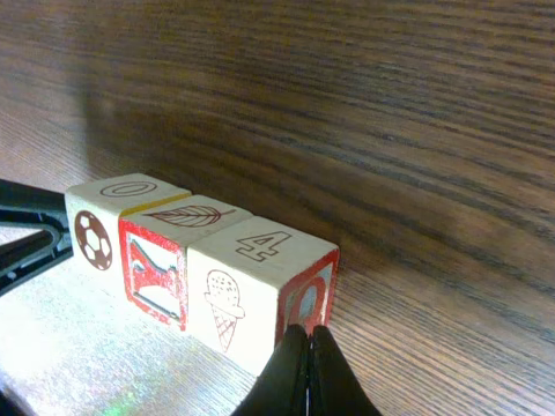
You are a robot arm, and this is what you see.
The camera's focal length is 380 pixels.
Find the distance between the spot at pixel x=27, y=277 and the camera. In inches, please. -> 5.7
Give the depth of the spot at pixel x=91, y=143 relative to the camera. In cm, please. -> 17.7
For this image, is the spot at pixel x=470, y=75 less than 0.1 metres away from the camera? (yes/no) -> yes
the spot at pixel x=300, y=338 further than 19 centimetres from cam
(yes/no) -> no
